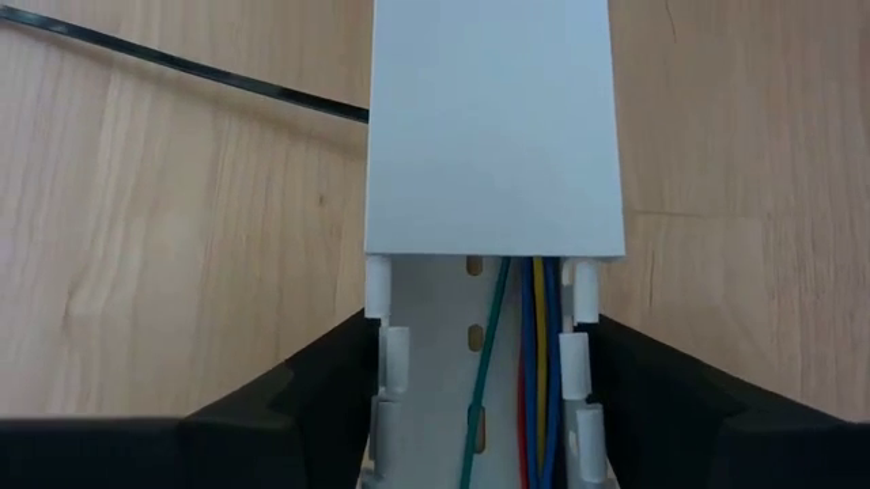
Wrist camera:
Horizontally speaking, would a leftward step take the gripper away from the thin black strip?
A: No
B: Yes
A
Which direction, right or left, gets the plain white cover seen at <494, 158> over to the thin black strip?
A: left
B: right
A
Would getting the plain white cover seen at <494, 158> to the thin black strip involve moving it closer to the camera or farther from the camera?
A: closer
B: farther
B
